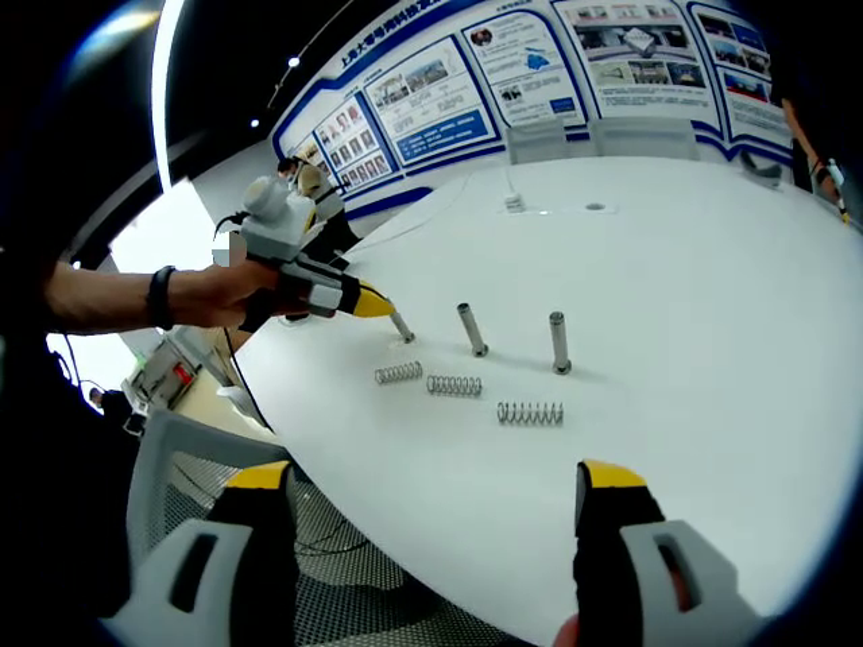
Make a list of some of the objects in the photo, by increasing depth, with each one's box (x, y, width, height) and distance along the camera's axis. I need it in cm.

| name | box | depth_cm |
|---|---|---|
| metal spring | [498, 402, 66, 23] | 21.6 |
| metal bolt | [549, 311, 23, 64] | 22.1 |
| metal spring | [426, 375, 55, 21] | 26.6 |
| metal bolt | [457, 303, 31, 54] | 27.6 |
| metal spring | [374, 361, 49, 23] | 29.8 |
| gray mesh chair | [506, 119, 63, 45] | 154.4 |

